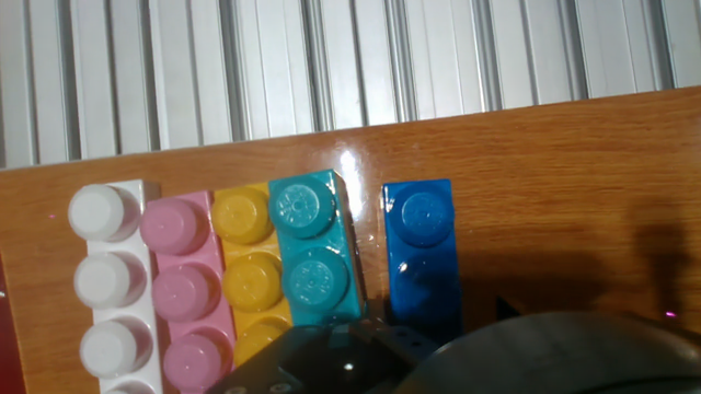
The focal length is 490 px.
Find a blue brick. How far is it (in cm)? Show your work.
Location: (420, 212)
Edge pixels: (389, 264), (456, 260)
Size in the image = sqrt((456 - 389)**2 + (264 - 260)**2) = 67 px
Actual size ~ 2.9 cm
Depth = focal length * actual size / size in the image = 490 * 2.9 / 67 = 21.2 cm
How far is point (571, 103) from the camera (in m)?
0.260
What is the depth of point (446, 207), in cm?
20.8
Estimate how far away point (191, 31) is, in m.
0.273
